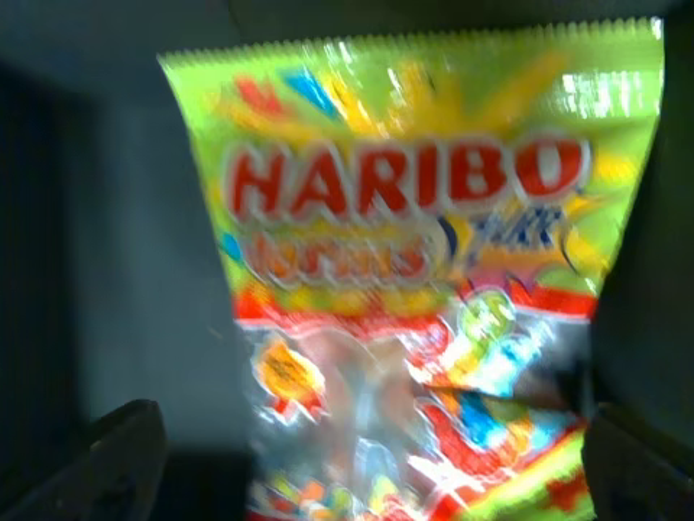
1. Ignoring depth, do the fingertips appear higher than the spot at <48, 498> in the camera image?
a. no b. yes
b. yes
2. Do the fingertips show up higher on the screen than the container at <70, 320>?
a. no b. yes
a. no
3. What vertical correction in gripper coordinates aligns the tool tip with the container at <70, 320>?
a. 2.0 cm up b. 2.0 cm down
b. 2.0 cm down
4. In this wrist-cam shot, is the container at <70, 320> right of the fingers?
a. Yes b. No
b. No
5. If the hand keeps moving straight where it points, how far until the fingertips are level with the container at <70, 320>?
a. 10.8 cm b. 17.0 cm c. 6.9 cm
c. 6.9 cm
